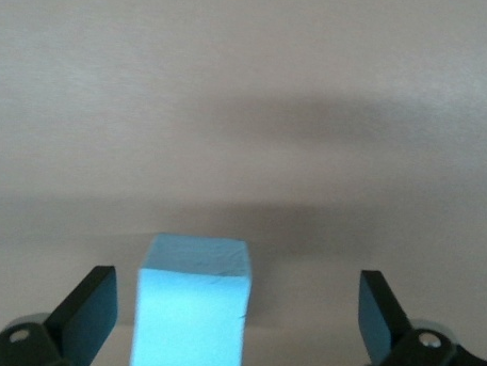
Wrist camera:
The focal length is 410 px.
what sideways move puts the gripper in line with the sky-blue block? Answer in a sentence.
The lateral move that lines the hand up with the sky-blue block is 2.7 cm left.
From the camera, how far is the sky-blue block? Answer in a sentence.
The camera is separated from the sky-blue block by 21.6 cm.
